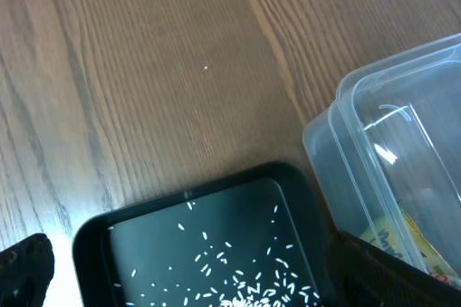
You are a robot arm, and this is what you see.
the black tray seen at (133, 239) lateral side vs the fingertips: left
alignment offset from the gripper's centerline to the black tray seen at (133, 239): left by 4.6 cm, down by 11.5 cm
